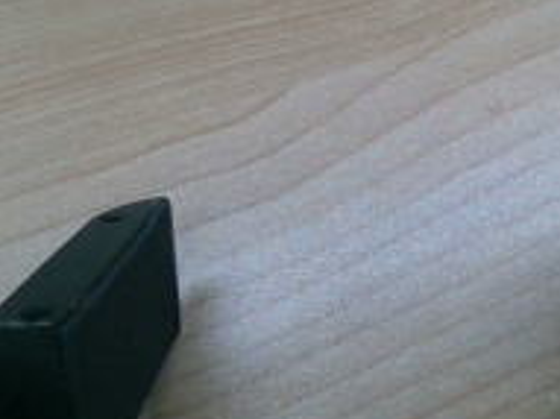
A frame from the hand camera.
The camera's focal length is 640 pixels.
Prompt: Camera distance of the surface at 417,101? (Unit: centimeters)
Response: 13.1 cm

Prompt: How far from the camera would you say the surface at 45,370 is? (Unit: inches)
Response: 2.6 in

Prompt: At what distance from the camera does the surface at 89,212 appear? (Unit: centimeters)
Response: 12.5 cm

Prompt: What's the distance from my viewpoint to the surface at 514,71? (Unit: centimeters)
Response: 13.3 cm

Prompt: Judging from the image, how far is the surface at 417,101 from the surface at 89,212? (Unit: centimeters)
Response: 6.9 cm

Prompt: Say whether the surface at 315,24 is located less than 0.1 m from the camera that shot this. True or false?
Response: false

